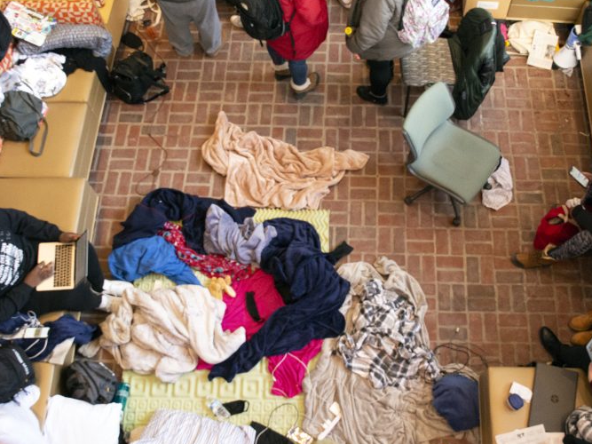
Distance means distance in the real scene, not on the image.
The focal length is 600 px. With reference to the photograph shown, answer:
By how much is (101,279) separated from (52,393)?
0.86 metres

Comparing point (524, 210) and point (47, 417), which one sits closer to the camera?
point (47, 417)

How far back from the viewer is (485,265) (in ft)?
15.4

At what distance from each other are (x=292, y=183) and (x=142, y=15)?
2.45m

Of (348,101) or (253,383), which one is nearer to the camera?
(253,383)

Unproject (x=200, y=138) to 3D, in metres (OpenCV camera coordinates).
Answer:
(-0.84, -0.73, 5.27)

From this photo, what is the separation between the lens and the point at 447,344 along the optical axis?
4.43m

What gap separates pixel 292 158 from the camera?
16.6 ft

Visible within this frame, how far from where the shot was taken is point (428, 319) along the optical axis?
4.52 metres

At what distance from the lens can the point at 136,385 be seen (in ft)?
14.1

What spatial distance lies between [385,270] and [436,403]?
1038 millimetres

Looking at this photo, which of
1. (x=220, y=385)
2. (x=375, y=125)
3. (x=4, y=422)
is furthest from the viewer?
(x=375, y=125)

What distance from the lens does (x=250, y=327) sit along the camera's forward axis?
444cm

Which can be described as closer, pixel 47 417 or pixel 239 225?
pixel 47 417

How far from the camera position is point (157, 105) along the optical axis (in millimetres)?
5432

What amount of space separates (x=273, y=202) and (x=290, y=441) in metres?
1.85

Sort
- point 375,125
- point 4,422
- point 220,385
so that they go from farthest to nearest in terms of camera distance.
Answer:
point 375,125, point 220,385, point 4,422

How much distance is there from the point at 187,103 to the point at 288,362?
100 inches

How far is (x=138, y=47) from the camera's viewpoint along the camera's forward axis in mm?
5699

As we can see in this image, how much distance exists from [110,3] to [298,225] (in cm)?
268

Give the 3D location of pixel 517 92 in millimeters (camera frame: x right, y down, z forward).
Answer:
(1968, -1146, 5369)

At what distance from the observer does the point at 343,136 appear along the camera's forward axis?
17.1 feet

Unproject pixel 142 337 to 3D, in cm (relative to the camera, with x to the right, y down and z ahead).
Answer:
(-109, 82, 425)
